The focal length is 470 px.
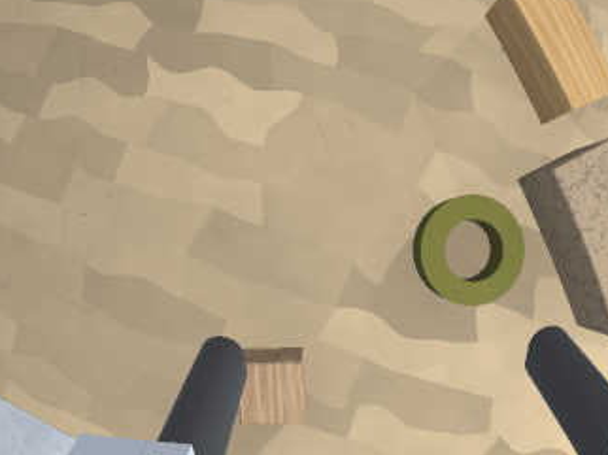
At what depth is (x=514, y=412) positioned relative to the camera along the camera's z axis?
0.240 m

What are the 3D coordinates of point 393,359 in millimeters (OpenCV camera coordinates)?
(48, 71, 242)

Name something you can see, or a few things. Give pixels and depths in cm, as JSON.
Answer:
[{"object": "block", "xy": [550, 48], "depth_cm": 20.8}, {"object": "box", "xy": [597, 236], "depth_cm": 19.9}, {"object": "cube", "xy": [272, 386], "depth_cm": 21.2}]

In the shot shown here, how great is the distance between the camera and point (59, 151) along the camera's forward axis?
24.9 centimetres

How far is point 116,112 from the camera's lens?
9.80 inches

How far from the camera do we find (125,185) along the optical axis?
0.813 feet

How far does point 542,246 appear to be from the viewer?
242 mm

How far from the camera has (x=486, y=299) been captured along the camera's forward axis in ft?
0.732

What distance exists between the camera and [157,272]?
0.246 m

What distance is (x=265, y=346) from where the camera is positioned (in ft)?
0.800

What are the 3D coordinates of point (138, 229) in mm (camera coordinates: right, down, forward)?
(-91, 1, 247)
